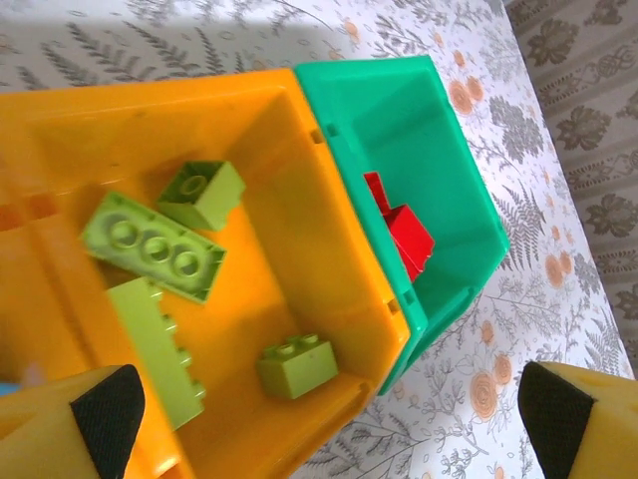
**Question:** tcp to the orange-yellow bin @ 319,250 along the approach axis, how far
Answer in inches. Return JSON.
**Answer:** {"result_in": 4.1}

